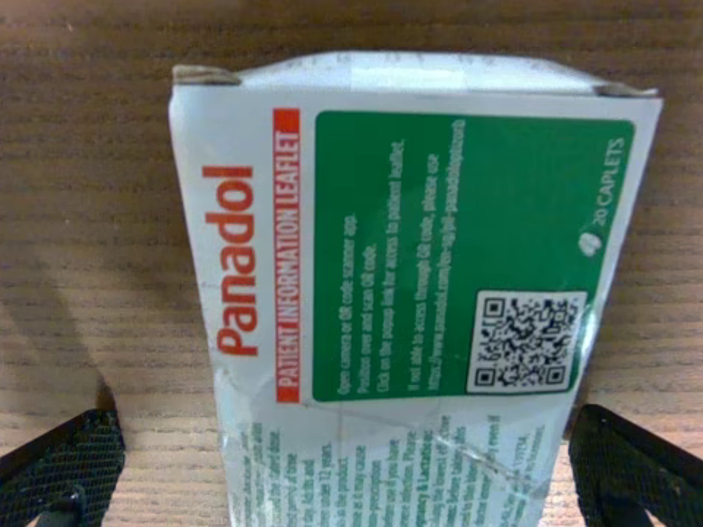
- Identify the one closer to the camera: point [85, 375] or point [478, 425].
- Point [478, 425].
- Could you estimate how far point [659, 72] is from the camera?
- 3.1 in.
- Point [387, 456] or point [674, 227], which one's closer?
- Point [387, 456].
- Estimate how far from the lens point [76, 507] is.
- 3.2 in.
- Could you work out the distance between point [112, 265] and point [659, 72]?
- 4.0 in.
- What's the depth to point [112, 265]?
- 3.4 in.
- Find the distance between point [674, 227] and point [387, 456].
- 2.7 in.
